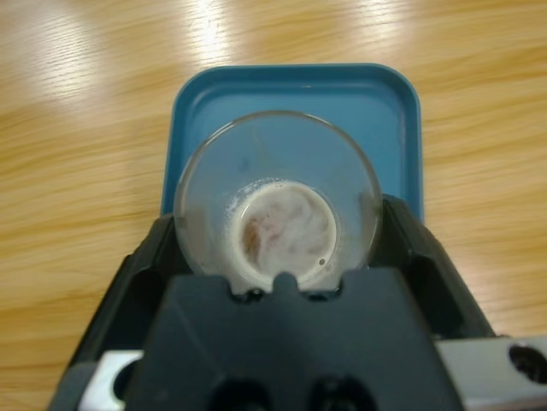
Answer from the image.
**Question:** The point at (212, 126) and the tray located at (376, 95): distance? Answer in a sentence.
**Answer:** I'd say 12.1 cm.

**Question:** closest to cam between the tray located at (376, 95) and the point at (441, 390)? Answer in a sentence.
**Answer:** The point at (441, 390) sits closer.

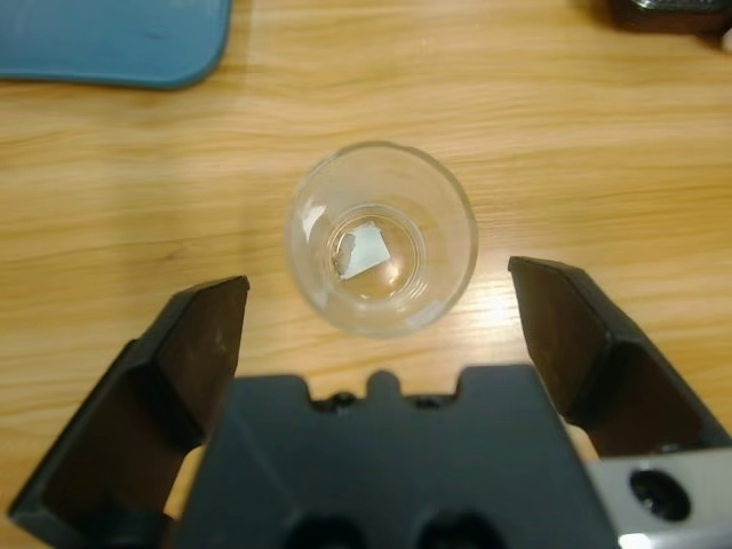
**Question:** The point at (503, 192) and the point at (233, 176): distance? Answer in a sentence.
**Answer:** I'd say 16.5 cm.

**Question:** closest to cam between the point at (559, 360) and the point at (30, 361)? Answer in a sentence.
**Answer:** The point at (559, 360) sits closer.

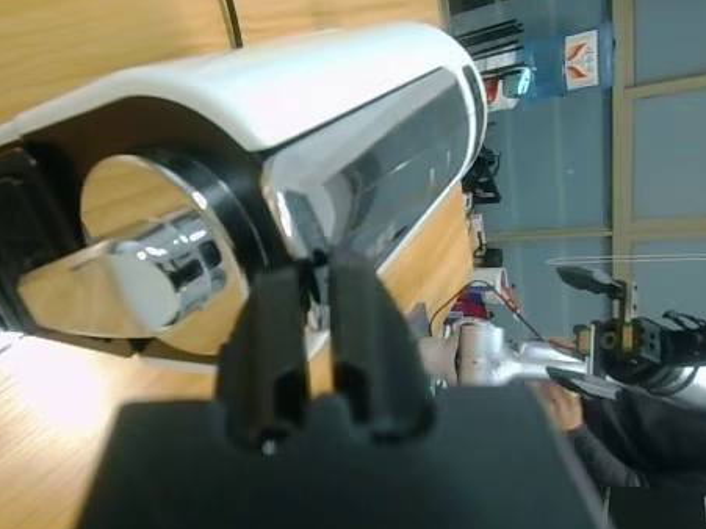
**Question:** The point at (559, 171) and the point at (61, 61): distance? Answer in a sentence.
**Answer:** I'd say 292.5 cm.

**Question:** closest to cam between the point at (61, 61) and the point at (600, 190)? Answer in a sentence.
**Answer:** The point at (61, 61) sits closer.

